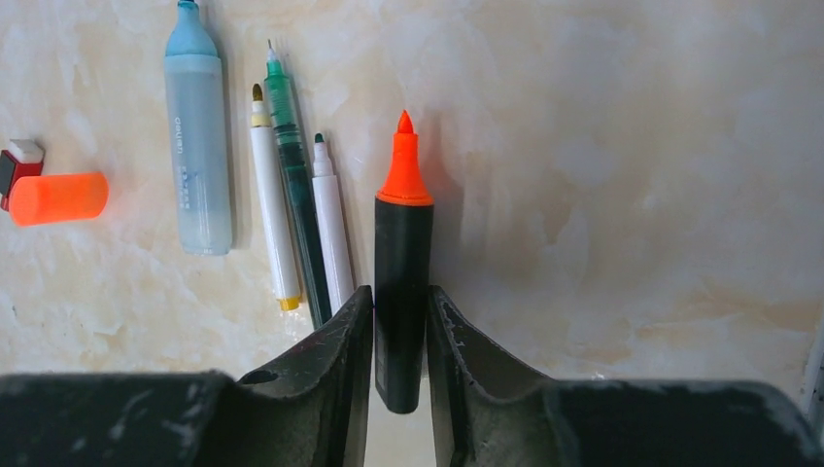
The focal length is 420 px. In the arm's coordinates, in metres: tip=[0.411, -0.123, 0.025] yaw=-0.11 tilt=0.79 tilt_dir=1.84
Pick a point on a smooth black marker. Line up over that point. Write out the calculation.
Smooth black marker: pixel (399, 243)
Spot straight below the gripper: (401, 294)
Offset right in the image ≈ 0.005 m
Offset up in the image ≈ 0.021 m
Image right, in the arm's axes = (cos(yaw), sin(yaw)) = (cos(-0.11), sin(-0.11)) = (0.994, -0.110)
Image up, in the arm's axes = (-sin(yaw), cos(yaw)) = (0.110, 0.994)
Move = offset right × image right + offset up × image up = 0.005 × (0.994, -0.110) + 0.021 × (0.110, 0.994) = (0.007, 0.020) m
New position = tip + move = (0.411, -0.123) + (0.007, 0.020) = (0.418, -0.103) m
Distance to move = √(0.007² + 0.020²) = 0.021 m
Lined up before the move (within 0.02 m)? 0.021 ≥ 0.02, so no
